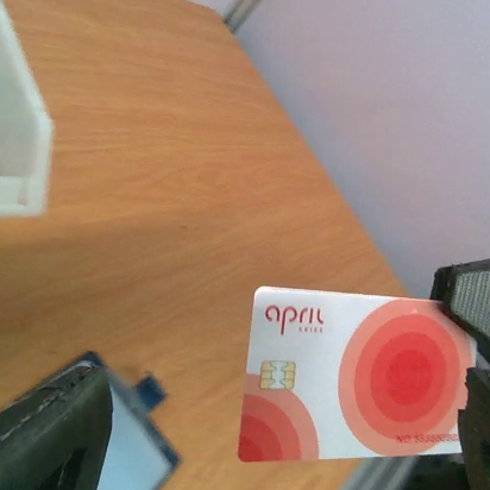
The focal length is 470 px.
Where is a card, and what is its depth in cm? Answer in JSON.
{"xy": [355, 375], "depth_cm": 15.2}
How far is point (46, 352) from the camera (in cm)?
31.5
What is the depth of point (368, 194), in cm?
76.9
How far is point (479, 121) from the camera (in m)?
0.662
